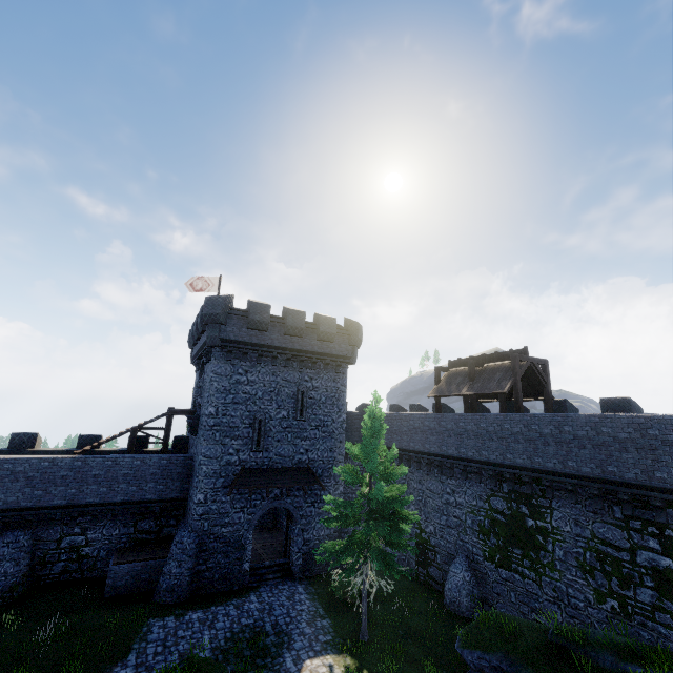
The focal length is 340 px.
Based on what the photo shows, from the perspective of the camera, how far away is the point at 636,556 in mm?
12805

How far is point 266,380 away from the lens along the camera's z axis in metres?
22.7

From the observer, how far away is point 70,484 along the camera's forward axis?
1930cm

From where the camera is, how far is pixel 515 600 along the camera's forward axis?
16453 millimetres

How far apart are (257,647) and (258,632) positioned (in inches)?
37.2

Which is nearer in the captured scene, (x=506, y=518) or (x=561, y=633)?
(x=561, y=633)

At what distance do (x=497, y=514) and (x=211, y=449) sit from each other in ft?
54.2

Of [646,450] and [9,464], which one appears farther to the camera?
[9,464]

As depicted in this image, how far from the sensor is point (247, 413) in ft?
71.2

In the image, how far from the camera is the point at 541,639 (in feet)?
38.4

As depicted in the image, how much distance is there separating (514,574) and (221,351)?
66.1 feet

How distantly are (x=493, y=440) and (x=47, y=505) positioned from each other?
24.8 m

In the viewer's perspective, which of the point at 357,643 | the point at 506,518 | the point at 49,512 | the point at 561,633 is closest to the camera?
the point at 561,633

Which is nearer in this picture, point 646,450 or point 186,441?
point 646,450

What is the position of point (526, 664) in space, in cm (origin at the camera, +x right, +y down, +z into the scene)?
(603, 1040, 1069)

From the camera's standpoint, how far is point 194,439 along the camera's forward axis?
23.8 meters

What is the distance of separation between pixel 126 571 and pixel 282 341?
15413 mm

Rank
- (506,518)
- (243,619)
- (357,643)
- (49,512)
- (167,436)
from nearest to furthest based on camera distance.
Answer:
(357,643), (243,619), (506,518), (49,512), (167,436)

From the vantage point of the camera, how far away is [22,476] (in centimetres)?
1839

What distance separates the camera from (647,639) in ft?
40.1

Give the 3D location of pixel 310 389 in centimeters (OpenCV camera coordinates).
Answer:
(-184, 380, 2408)

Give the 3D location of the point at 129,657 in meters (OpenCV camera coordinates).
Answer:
(-8.08, 12.56, 13.16)

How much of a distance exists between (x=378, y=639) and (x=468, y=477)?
927 centimetres
